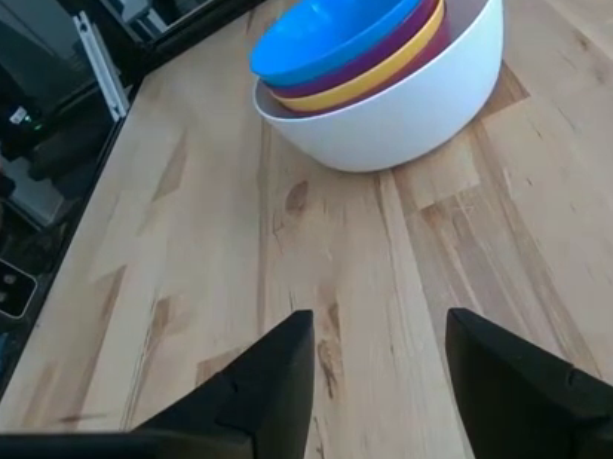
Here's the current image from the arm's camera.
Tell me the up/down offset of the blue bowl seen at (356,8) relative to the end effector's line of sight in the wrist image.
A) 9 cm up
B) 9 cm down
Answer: A) 9 cm up
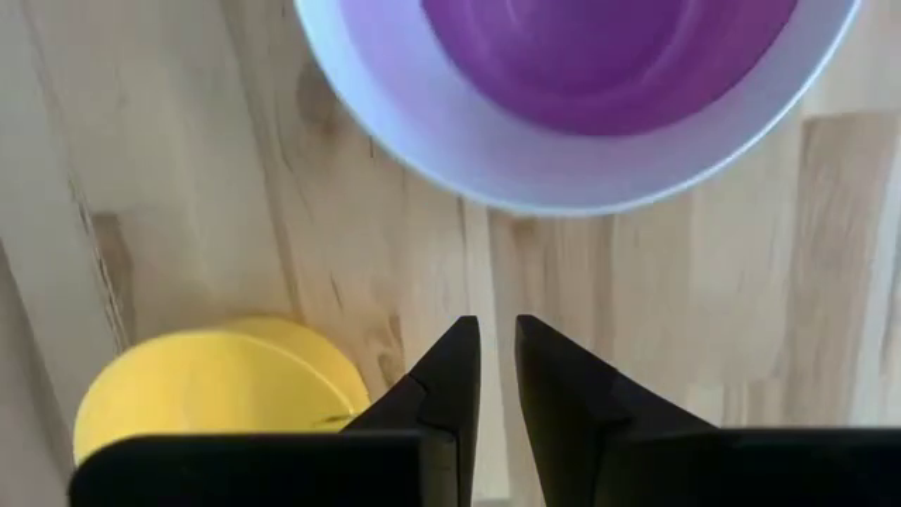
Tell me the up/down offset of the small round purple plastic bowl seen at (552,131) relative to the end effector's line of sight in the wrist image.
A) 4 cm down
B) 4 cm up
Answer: B) 4 cm up
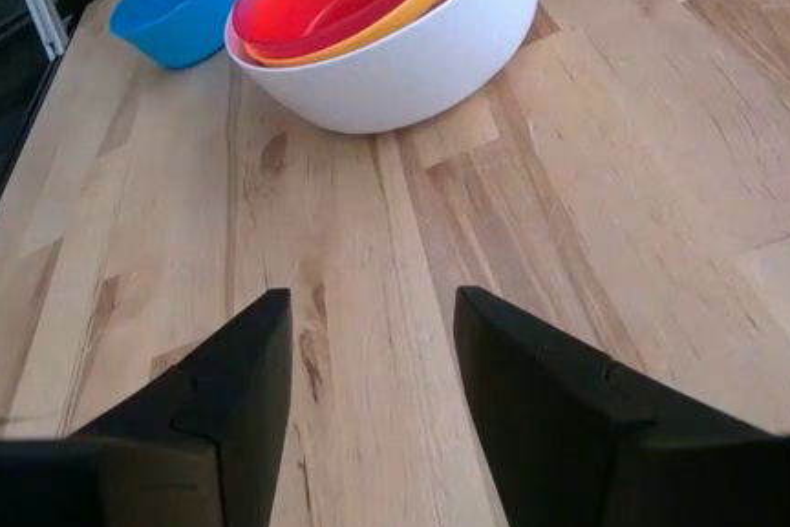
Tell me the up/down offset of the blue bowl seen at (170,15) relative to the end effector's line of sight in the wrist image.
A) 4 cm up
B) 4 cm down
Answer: A) 4 cm up
